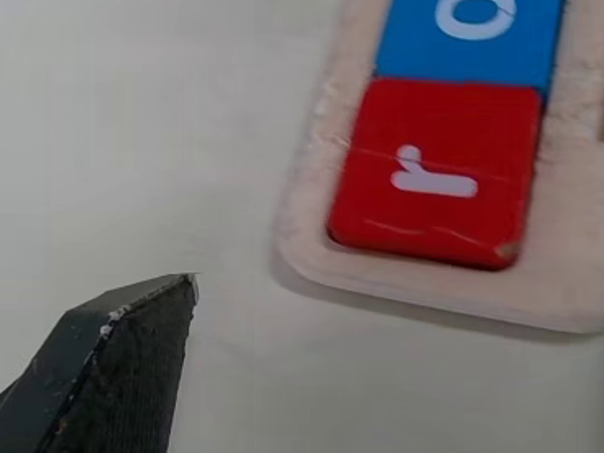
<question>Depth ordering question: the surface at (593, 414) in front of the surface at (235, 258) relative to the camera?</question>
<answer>Yes</answer>
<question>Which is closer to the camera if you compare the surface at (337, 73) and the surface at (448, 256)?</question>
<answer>The surface at (448, 256)</answer>
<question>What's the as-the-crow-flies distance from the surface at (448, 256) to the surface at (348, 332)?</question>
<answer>21 mm</answer>
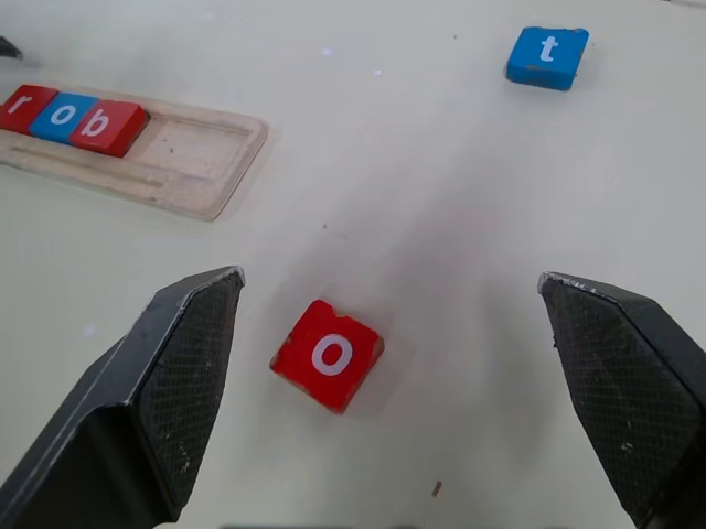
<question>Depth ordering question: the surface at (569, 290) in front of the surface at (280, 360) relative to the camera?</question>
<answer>Yes</answer>
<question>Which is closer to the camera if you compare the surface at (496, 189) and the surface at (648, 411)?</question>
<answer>The surface at (648, 411)</answer>
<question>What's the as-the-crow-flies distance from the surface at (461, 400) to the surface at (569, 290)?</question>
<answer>64 mm</answer>
